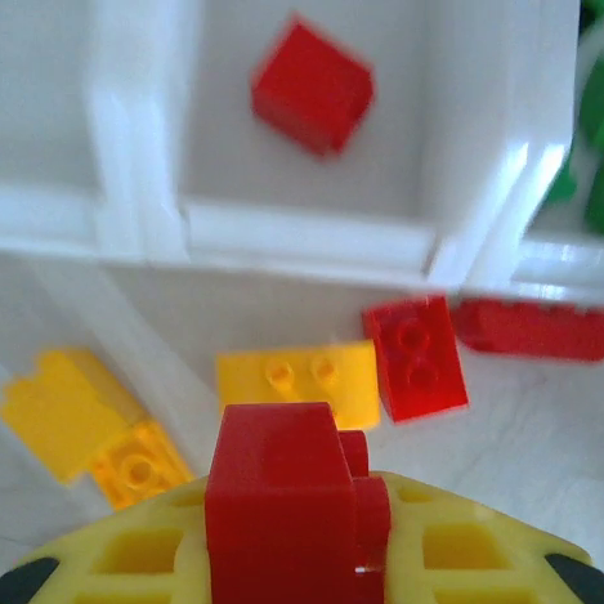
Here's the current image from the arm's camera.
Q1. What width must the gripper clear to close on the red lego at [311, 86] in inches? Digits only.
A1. 1.6

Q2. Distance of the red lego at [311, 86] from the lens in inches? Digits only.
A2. 7.5

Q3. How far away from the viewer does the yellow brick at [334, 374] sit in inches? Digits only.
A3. 7.2

